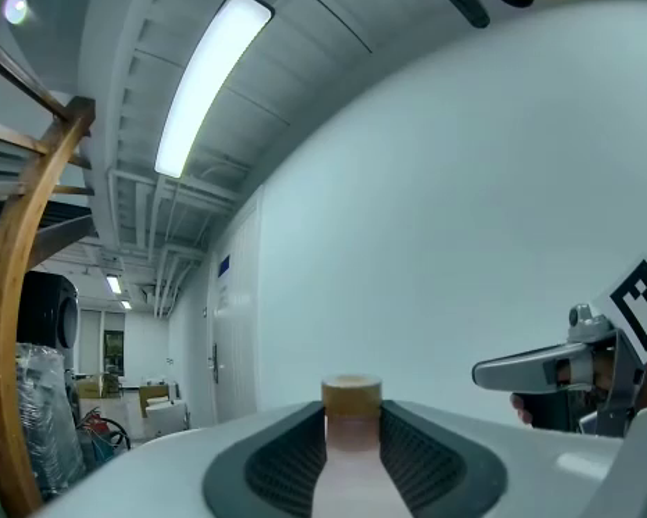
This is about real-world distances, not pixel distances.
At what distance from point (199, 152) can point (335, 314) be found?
165.6 cm

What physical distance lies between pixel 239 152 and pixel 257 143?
16.4 cm

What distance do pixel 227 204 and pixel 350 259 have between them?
1535mm

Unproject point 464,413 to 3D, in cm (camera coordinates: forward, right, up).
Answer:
(31.8, 30.0, -32.6)

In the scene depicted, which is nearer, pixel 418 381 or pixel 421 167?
pixel 418 381

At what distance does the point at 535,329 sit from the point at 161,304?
5037 millimetres

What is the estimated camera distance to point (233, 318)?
132.5 cm

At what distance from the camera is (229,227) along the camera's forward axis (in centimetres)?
170.0

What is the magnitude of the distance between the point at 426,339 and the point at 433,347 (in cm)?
2.6

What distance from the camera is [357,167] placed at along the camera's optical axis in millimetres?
752

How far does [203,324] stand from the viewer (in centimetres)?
195.3

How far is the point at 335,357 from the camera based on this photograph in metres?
0.626

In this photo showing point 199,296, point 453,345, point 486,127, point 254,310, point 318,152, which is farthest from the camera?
point 199,296

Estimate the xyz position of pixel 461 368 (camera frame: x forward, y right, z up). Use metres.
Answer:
(0.357, 0.297, -0.231)

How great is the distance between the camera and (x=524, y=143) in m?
0.352

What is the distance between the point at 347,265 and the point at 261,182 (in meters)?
1.047

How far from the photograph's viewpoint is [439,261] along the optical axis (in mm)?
460

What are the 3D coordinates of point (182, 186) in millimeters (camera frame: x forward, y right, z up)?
(1542, -1110, 595)

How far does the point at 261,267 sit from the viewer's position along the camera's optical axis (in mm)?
1131

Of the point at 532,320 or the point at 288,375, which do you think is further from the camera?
the point at 288,375

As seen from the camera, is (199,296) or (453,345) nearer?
(453,345)

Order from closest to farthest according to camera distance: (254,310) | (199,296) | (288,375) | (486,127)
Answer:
(486,127) → (288,375) → (254,310) → (199,296)

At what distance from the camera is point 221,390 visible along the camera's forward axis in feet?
4.565
